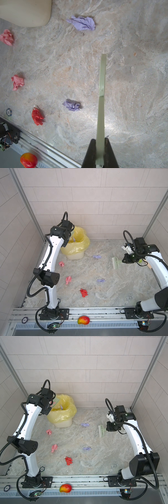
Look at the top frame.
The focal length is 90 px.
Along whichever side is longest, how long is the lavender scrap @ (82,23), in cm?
8.8 cm or so.

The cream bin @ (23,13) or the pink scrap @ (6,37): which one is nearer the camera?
That's the cream bin.

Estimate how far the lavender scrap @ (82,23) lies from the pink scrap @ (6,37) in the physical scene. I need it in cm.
About 35.7 cm apart.

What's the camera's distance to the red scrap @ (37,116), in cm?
About 38.6 cm from the camera.

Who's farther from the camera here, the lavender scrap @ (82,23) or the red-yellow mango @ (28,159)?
Farther: the red-yellow mango

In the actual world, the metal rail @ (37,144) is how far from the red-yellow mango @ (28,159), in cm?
Close to 6.0 cm.

